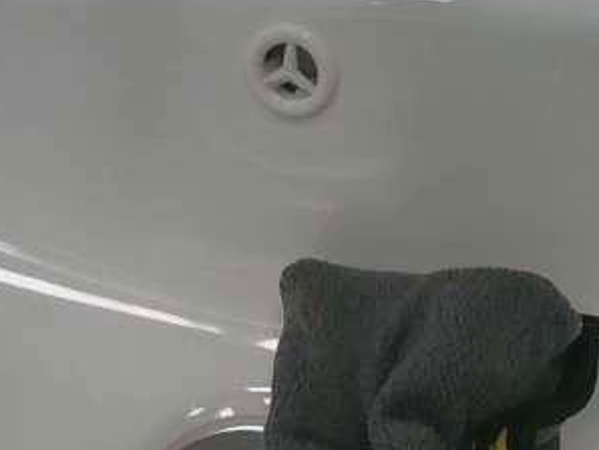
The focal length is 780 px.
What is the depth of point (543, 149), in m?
0.22
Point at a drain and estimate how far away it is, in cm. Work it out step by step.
Pixel: (288, 63)
Opposite edges: (269, 28), (311, 113)
Apparent size = √((311 − 269)² + (113 − 28)²) = 95 px
Real size ≈ 2.7 cm
Distance from the camera = focal length × real size / apparent size = 780 × 2.7 / 95 = 22.2 cm
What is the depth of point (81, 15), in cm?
24.4
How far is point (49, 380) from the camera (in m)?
0.28
